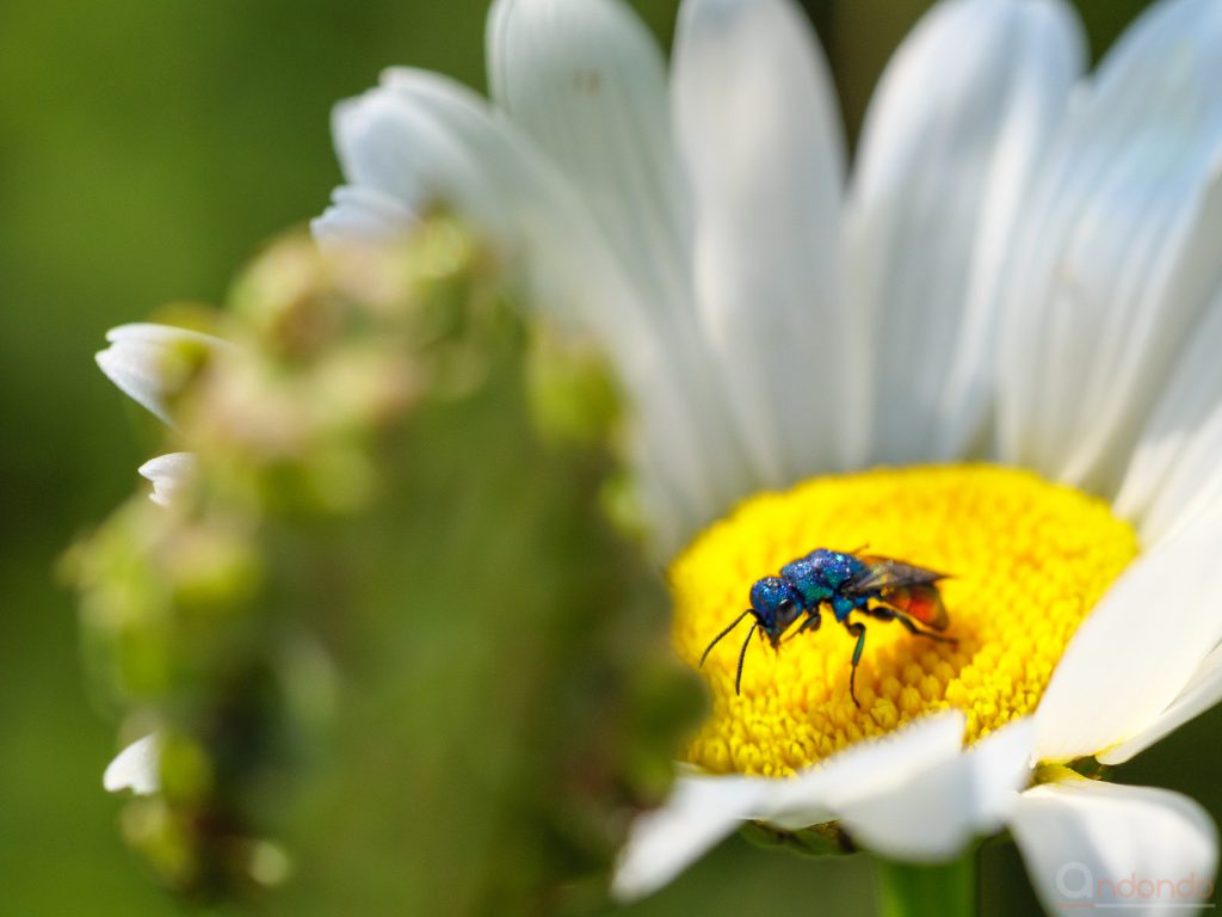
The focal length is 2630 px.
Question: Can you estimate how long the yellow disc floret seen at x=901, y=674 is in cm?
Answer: 1.5cm.

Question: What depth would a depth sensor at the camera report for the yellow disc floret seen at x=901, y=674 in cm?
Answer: 8.2cm.

